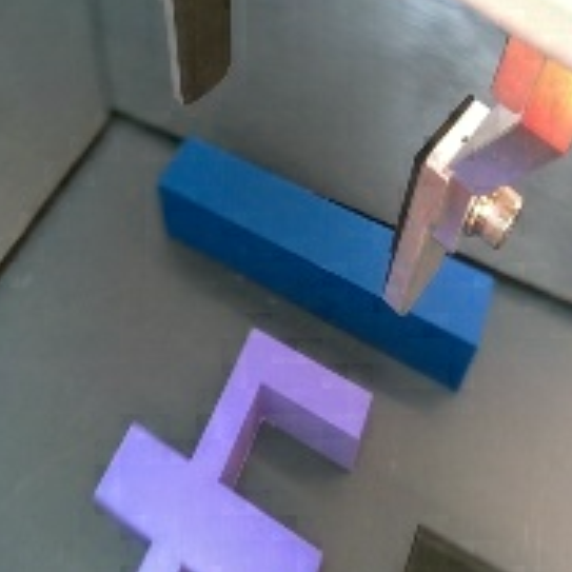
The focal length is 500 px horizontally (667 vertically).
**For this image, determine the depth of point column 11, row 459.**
Approx. 25.9 cm

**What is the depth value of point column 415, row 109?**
Approx. 31.9 cm

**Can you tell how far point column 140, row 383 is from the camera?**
Approx. 28.2 cm

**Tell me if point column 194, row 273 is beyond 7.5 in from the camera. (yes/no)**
Yes

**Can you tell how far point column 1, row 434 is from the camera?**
Approx. 26.6 cm

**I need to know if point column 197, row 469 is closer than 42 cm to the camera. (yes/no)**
Yes

